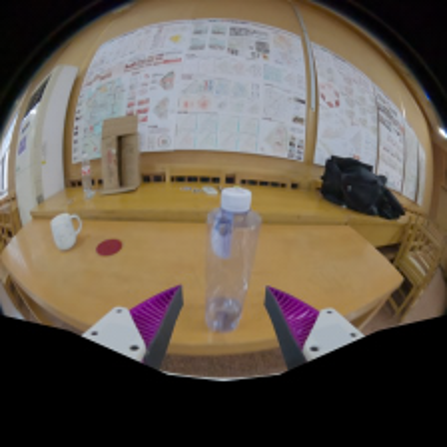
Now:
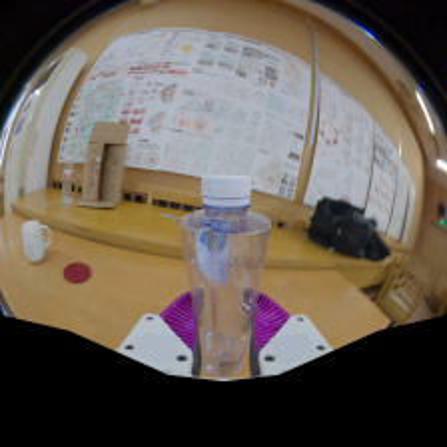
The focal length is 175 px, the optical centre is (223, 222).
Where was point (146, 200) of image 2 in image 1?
[165, 178]
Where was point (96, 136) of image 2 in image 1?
[108, 132]
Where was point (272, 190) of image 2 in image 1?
[282, 153]
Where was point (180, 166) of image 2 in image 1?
[192, 143]
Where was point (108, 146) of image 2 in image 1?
[121, 138]
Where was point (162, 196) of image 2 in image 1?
[179, 172]
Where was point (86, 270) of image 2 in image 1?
[117, 243]
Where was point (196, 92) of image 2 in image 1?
[194, 75]
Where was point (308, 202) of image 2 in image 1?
[318, 162]
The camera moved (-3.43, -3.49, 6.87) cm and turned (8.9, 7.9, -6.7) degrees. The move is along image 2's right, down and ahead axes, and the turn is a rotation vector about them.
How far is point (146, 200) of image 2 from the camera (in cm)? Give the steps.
Same point in image 1: (165, 178)
Lens distortion: too large to triangulate
Depth ≈ 92.9 cm
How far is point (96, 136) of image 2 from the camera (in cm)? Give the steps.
Same point in image 1: (108, 132)
Lens distortion: too large to triangulate
Depth ≈ 58.6 cm
